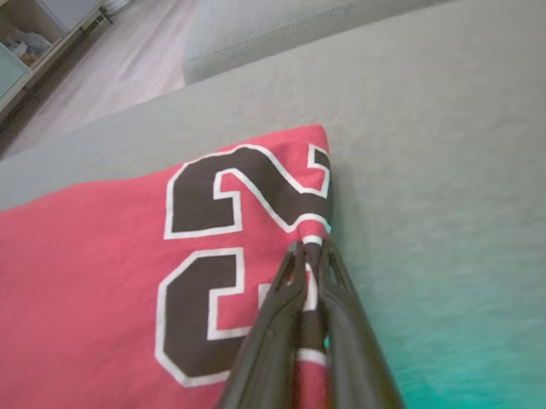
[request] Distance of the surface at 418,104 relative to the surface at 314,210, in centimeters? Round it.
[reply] approximately 9 cm
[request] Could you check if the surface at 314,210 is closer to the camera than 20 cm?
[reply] yes
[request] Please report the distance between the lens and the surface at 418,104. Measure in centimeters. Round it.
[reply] approximately 14 cm
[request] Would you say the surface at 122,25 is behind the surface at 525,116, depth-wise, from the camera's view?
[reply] yes
